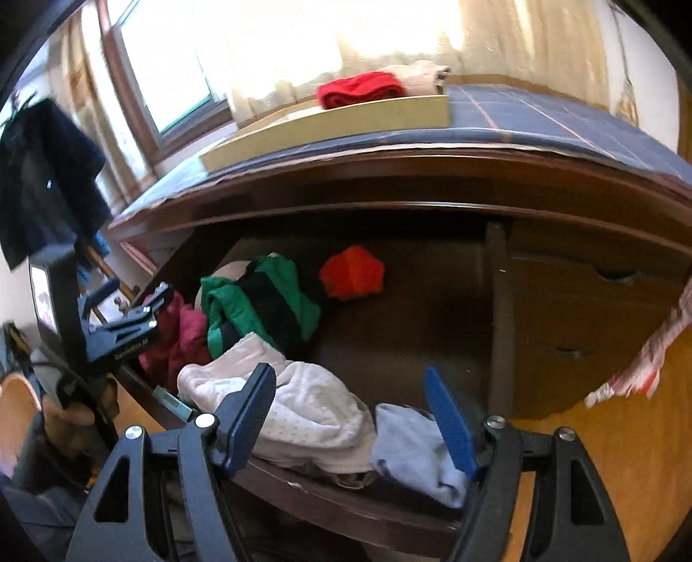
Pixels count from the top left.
what is distance of the open drawer seen at (433, 303) to the camera
[1] 444 mm
[2] 809 mm
[3] 244 mm
[4] 1474 mm
3
From this vantage point, how far off is point (136, 180)?
[1] 997 mm
[2] 1656 mm
1
Check: the tray seen at (346, 121) nearer than 400 mm to camera?
[1] Yes
[2] No
1
